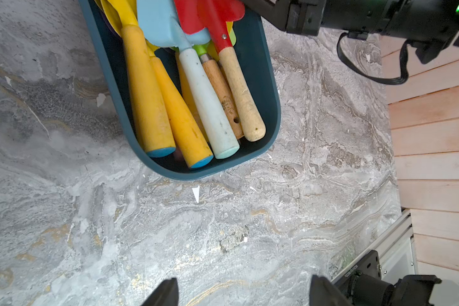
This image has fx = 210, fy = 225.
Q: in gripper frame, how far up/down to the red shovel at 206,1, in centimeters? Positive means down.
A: -13
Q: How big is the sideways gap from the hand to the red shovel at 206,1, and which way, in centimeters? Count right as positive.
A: -3
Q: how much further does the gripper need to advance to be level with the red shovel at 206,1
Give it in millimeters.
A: 179
